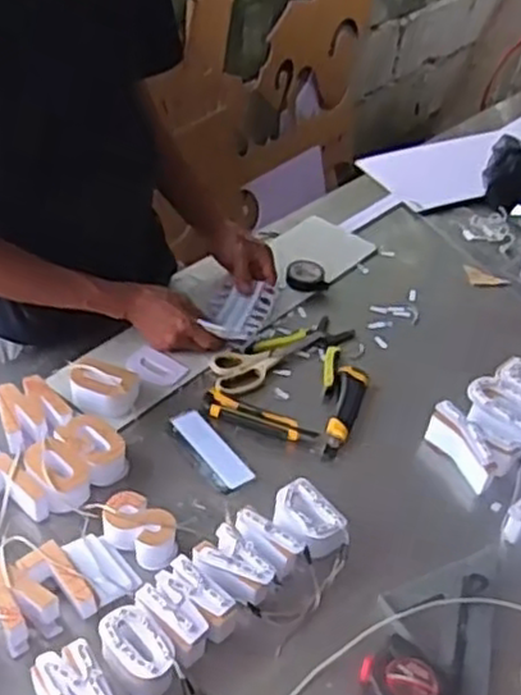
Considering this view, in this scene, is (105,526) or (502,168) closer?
(105,526)

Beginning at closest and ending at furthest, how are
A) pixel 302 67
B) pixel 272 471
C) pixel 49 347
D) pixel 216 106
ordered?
pixel 272 471, pixel 49 347, pixel 216 106, pixel 302 67

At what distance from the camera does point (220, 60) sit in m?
2.25

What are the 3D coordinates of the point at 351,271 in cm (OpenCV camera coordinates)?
(15.0, -12.2, 137.9)

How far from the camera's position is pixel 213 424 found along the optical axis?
106.4cm

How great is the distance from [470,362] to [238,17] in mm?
1338

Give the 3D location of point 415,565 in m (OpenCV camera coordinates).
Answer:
(0.183, 0.258, 0.938)

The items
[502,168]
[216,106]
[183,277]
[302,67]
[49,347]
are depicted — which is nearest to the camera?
[49,347]

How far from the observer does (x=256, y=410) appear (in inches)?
42.86

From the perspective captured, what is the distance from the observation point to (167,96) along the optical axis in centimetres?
219.5

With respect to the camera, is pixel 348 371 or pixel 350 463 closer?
pixel 350 463

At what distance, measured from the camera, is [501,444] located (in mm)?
1046

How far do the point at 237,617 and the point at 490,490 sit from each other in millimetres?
384

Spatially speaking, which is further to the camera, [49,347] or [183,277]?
[183,277]

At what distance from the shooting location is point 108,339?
3.855 feet

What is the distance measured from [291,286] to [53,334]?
391 millimetres

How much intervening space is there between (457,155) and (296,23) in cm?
106.0

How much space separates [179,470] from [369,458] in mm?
255

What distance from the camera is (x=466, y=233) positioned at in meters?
1.51

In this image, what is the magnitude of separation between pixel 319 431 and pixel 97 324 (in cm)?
35.9

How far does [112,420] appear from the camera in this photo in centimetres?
104.4

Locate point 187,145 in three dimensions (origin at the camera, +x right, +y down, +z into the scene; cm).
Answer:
(-20.9, -56.3, 235.1)

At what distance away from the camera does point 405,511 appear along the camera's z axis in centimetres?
101.0
